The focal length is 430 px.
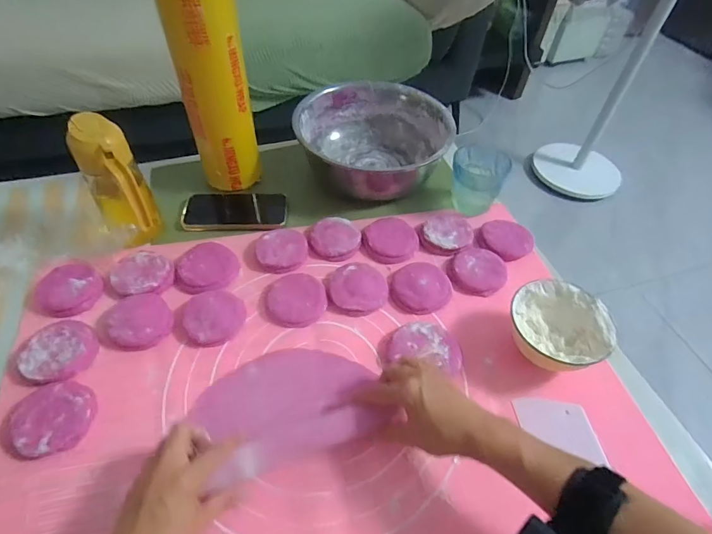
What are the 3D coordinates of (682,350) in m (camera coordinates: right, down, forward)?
(0.848, 0.218, 1.112)

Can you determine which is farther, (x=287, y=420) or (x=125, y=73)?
(x=125, y=73)

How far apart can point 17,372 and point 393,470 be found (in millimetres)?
431

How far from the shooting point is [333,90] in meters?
0.746

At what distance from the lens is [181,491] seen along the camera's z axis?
35.5cm

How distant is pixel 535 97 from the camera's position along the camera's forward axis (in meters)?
2.022

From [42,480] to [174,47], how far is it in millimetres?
514

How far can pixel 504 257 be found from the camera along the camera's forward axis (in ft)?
2.087

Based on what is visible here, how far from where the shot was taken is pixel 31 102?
1060 mm

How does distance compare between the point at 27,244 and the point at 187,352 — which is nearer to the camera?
the point at 187,352

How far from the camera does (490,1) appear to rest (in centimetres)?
126.4

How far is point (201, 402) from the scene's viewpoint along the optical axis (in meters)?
0.485

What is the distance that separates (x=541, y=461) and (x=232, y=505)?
274 millimetres

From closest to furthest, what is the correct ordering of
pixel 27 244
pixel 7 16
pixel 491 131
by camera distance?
pixel 27 244
pixel 7 16
pixel 491 131

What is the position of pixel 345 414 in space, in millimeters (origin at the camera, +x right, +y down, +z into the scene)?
(-11, 156, 453)

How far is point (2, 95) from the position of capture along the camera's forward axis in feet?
3.363

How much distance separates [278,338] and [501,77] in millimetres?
1723

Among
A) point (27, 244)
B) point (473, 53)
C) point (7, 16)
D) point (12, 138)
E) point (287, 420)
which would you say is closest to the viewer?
point (287, 420)

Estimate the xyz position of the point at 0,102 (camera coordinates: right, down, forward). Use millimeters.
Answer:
(-853, -394, 1026)

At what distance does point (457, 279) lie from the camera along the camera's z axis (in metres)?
0.603

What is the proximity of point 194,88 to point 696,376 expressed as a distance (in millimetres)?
1310

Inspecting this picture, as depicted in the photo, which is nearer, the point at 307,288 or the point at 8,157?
the point at 307,288

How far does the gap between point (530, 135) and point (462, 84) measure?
0.820 metres
